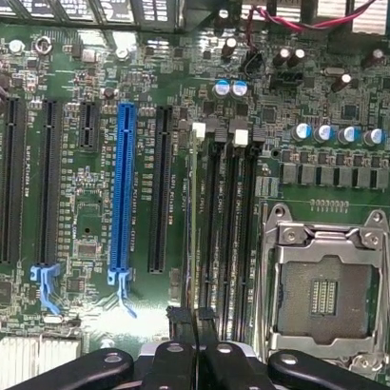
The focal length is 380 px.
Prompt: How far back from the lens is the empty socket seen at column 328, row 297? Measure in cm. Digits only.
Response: 21.3

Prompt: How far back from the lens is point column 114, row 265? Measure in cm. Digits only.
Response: 19.9

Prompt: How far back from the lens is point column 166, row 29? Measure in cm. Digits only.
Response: 20.4

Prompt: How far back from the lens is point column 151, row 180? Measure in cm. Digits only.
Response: 20.8

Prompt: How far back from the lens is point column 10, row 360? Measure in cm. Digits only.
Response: 19.5

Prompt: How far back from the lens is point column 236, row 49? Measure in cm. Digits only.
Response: 21.0

